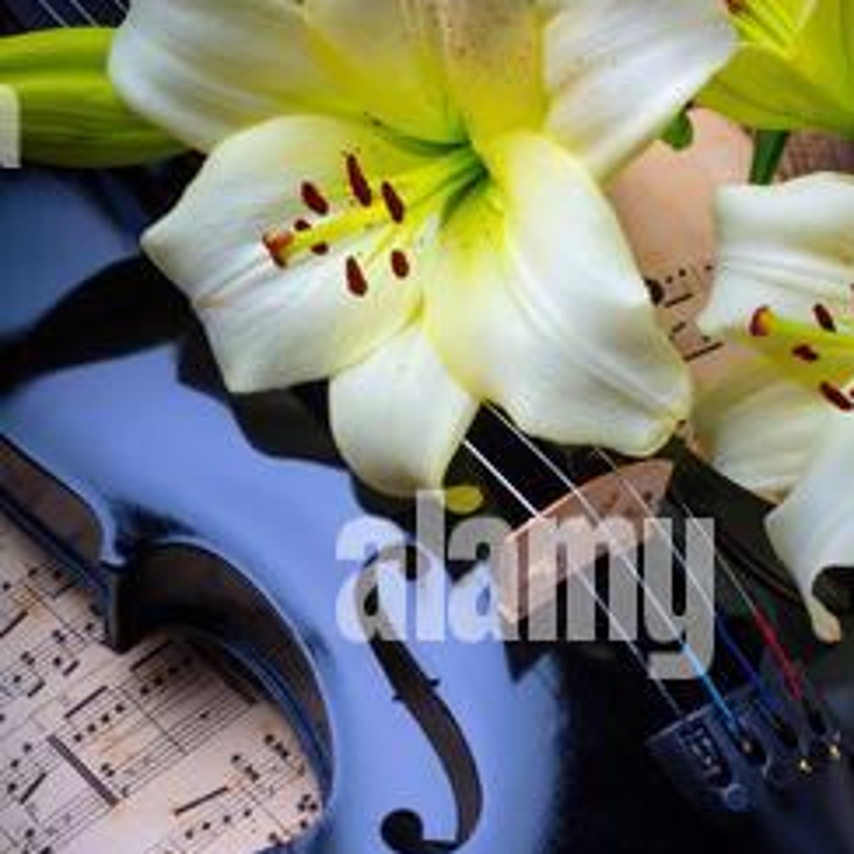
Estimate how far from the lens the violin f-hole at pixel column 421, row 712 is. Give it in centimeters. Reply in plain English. The z-distance from the camera to the violin f-hole at pixel column 421, row 712 is 88.5 centimeters.
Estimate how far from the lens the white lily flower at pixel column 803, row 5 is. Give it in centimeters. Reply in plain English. The z-distance from the camera to the white lily flower at pixel column 803, row 5 is 82.7 centimeters.
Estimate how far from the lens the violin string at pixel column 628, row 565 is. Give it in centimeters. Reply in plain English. The z-distance from the camera to the violin string at pixel column 628, row 565 is 89.0 centimeters.
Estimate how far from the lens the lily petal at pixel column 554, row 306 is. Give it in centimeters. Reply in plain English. The z-distance from the camera to the lily petal at pixel column 554, row 306 is 82.0 centimeters.
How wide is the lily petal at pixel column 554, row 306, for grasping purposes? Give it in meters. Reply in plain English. The physical width of the lily petal at pixel column 554, row 306 comes out to 0.049 meters.
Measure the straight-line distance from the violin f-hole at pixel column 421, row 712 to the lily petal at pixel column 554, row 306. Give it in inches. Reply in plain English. In the real scene, the violin f-hole at pixel column 421, row 712 and the lily petal at pixel column 554, row 306 are separated by 4.8 inches, point to point.
